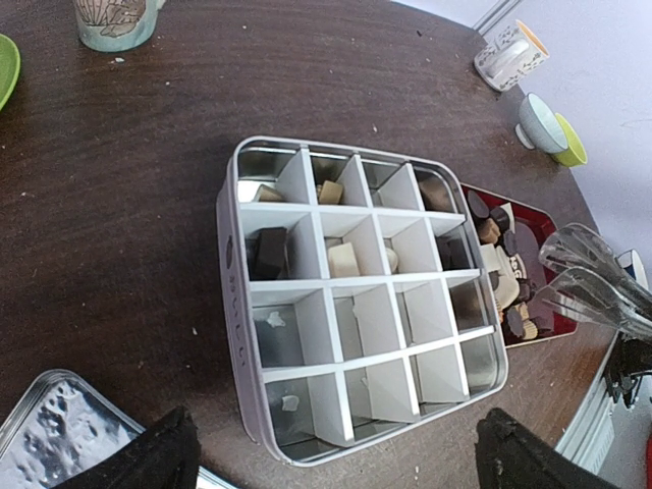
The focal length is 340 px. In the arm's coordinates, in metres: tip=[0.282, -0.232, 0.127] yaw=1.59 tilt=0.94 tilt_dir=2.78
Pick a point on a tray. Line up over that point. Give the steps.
Tray: at (349, 362)
Spot straight below the gripper: (278, 418)
Offset right in the picture ≈ 0.041 m
Offset up in the picture ≈ 0.030 m
Picture right, in the arm's axes = (cos(yaw), sin(yaw)) = (cos(1.59), sin(1.59)) = (-0.019, 1.000)
Picture up, in the arm's axes = (-sin(yaw), cos(yaw)) = (-1.000, -0.019)
Move = offset right × picture right + offset up × picture up = 0.041 × (-0.019, 1.000) + 0.030 × (-1.000, -0.019) = (-0.031, 0.040) m
Target = tip + move = (0.282, -0.232) + (-0.031, 0.040) = (0.251, -0.192) m
Length of the move = √((-0.031)² + 0.040²) = 0.051 m
Lined up to begin with (within 0.02 m)? 0.051 ≥ 0.02, so no
